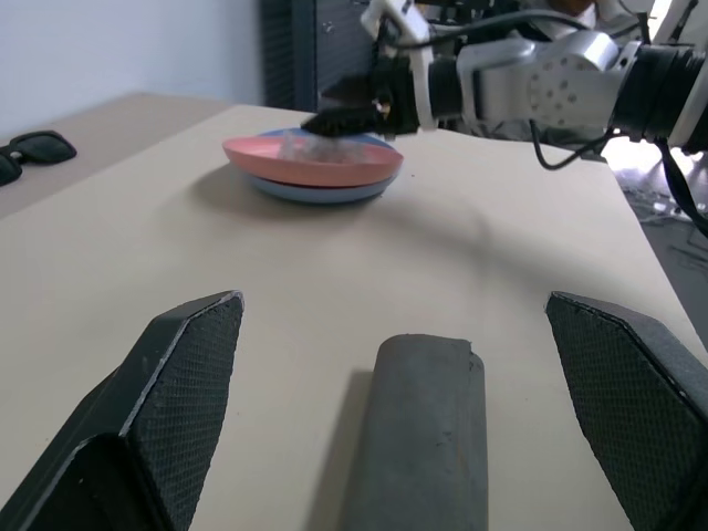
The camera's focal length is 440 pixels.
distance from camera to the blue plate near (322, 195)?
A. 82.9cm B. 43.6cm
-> B
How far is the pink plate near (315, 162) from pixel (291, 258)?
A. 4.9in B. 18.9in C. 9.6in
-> A
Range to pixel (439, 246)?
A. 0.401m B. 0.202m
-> A
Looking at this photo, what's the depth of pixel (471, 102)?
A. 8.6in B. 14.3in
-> B
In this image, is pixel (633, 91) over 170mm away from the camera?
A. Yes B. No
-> A
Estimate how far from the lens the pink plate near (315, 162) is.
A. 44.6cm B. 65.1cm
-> A
